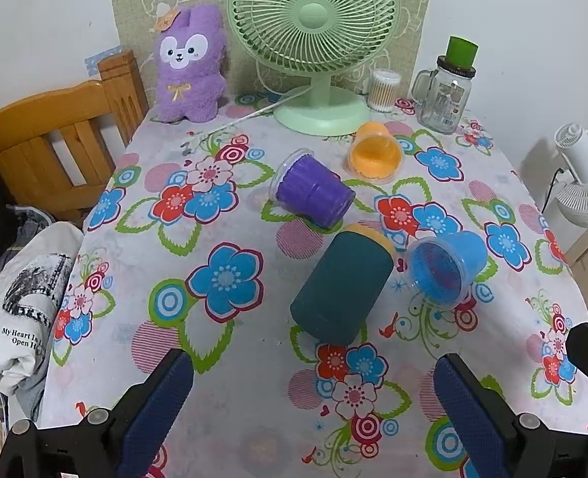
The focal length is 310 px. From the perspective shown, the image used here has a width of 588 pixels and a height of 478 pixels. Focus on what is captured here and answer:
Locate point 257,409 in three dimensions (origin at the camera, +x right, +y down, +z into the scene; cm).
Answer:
(-3.4, 15.2, 24.8)

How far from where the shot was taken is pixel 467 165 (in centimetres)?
47.0

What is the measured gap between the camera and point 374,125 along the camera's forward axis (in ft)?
1.391

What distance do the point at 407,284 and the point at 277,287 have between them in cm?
14.4

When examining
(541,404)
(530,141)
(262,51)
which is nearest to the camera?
(541,404)

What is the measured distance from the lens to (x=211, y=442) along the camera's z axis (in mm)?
227

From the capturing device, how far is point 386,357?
27.7 centimetres

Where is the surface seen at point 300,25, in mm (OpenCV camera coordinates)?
(4, -265, 318)

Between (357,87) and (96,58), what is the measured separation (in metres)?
0.566

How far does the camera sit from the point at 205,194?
41.3cm

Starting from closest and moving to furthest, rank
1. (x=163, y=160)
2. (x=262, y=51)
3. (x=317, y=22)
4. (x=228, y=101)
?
(x=317, y=22)
(x=262, y=51)
(x=163, y=160)
(x=228, y=101)

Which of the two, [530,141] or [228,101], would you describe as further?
[530,141]

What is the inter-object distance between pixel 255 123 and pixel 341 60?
205 mm

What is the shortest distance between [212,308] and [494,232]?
38.5cm

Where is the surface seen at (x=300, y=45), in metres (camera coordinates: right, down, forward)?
(0.005, -0.251, 0.348)

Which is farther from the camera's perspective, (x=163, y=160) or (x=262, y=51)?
(x=163, y=160)

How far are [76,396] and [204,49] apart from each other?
1.760 ft

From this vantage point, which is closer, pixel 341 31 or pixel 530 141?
pixel 341 31

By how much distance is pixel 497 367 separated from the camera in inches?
10.28

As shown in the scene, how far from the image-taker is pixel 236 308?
0.310m

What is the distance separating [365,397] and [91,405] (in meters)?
0.279

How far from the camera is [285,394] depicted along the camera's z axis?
25.7 cm

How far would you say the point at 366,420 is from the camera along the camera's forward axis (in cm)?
24.0
